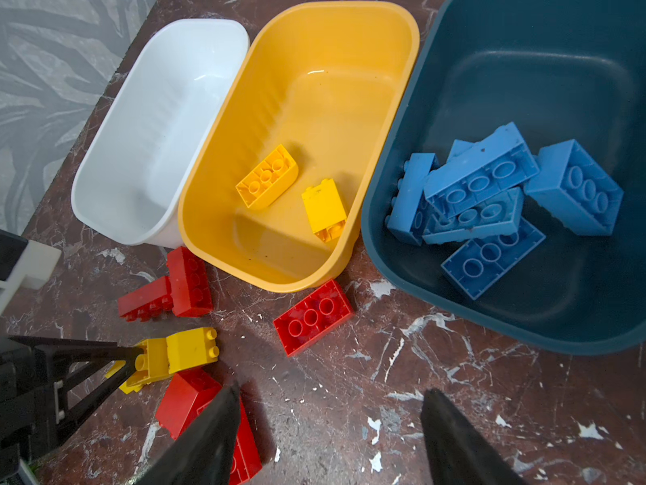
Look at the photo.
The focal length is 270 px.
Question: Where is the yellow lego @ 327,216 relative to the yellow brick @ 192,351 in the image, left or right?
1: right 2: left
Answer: 1: right

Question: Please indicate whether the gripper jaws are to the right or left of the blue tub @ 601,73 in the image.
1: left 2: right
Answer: 1: left

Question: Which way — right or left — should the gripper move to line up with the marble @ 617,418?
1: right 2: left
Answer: 1: right

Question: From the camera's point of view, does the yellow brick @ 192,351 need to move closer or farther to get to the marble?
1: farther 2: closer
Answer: 2: closer

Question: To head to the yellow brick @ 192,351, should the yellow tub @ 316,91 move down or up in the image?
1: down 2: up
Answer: 1: down

